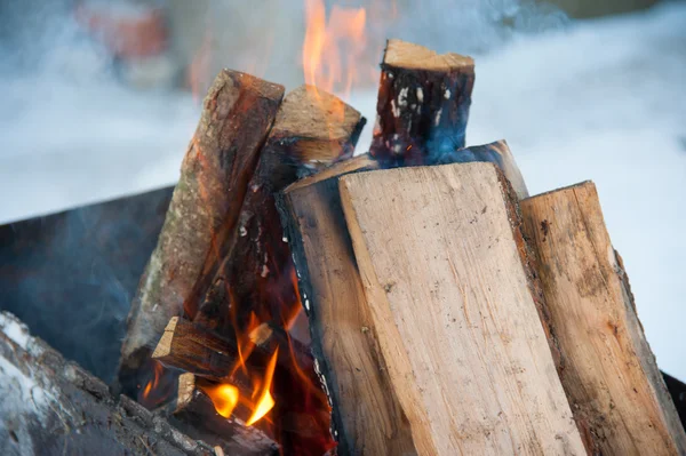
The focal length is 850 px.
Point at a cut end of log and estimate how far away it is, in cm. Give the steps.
Position in the image: (317, 126)
Edges: (279, 112), (357, 138)
Span in the image = √((357 − 279)² + (138 − 112)²) = 82 px
Actual span ≈ 7.7 cm
Distance = focal length × actual span ÷ span in the image = 850 × 7.7 ÷ 82 = 79.8 cm
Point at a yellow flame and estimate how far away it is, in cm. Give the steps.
Position in the image: (265, 392)
Edges: (250, 425), (277, 348)
Span in the image = √((277 − 250)² + (425 − 348)²) = 82 px
Actual span ≈ 7.4 cm
Distance = focal length × actual span ÷ span in the image = 850 × 7.4 ÷ 82 = 76.7 cm
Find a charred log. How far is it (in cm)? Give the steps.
Position in the image: (201, 207)
Edges: (124, 388), (256, 79)
Span in the image = √((256 − 124)² + (388 − 79)²) = 336 px
Actual span ≈ 31.7 cm
Distance = focal length × actual span ÷ span in the image = 850 × 31.7 ÷ 336 = 80.2 cm
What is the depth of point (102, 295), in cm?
95.2
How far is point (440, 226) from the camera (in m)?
0.678
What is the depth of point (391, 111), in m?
0.801
